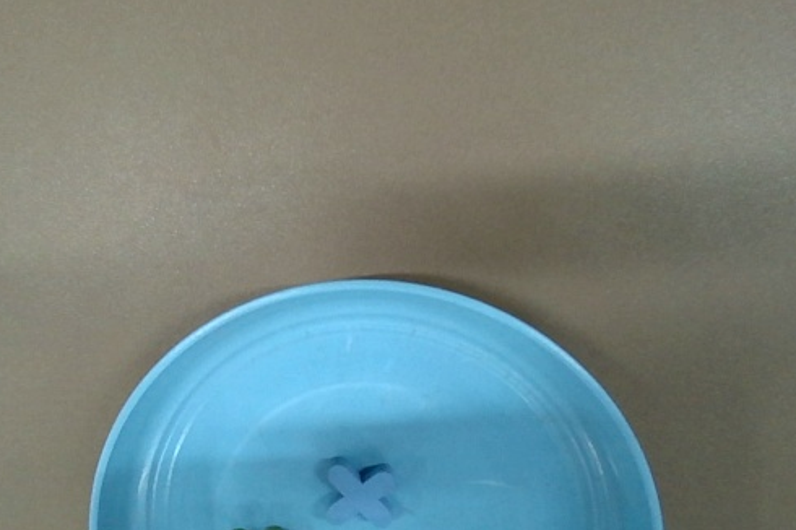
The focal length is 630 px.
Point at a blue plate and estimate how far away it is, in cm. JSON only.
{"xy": [506, 444], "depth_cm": 22.8}
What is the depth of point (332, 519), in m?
0.239
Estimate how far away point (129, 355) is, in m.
0.241
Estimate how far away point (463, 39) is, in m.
0.207
